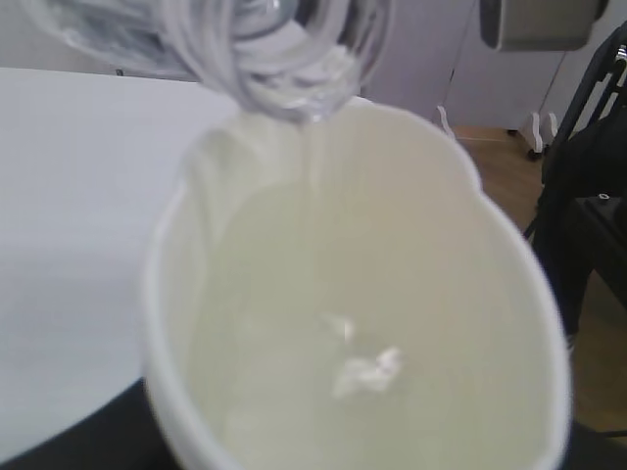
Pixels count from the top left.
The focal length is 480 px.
Taking depth into account, point (559,91) and point (67,250) are 207.8 centimeters apart.
Measured point to point, point (49,292) and point (179,86) are 27.5 centimeters apart.
The photo places point (67,250) at a depth of 27.9 centimeters.
Going straight from point (596,247) to point (94,274) covers 30.8 centimeters.
The distance from the camera to point (179,86) minus the distance to point (94,274) comes out to 20.5 centimeters.
Relative to the camera, point (536,157) is deeper than point (49,292) by 169.8 centimeters.
Looking through the camera, point (559,91) is about 194.4 centimeters away.
